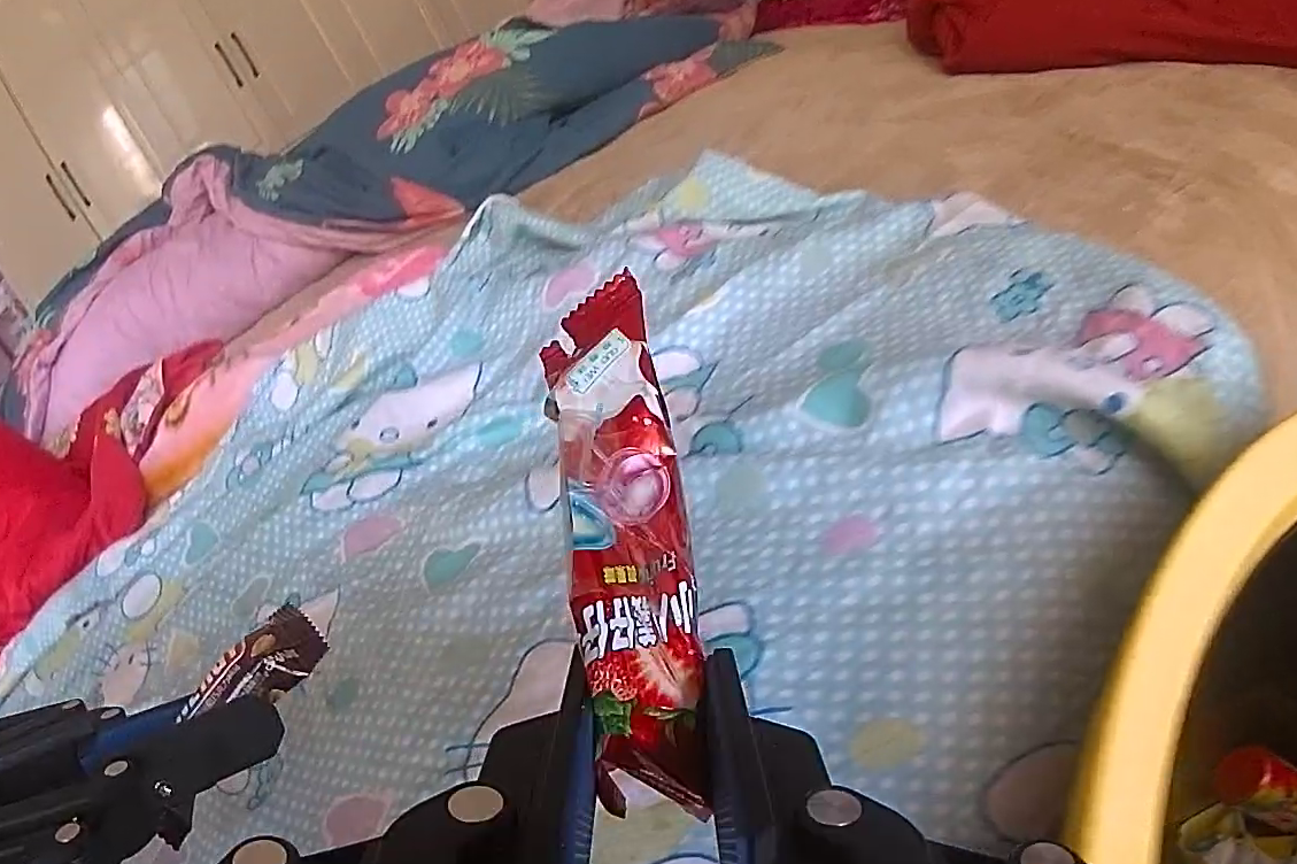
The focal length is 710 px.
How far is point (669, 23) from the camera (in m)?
0.906
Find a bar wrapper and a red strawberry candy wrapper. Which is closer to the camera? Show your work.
Bar wrapper: at (285, 646), depth ≈ 17.2 cm
Red strawberry candy wrapper: at (630, 537), depth ≈ 12.2 cm
Depths: 12.2 < 17.2
Answer: red strawberry candy wrapper
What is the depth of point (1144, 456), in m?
0.181
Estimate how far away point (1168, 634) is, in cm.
12.1
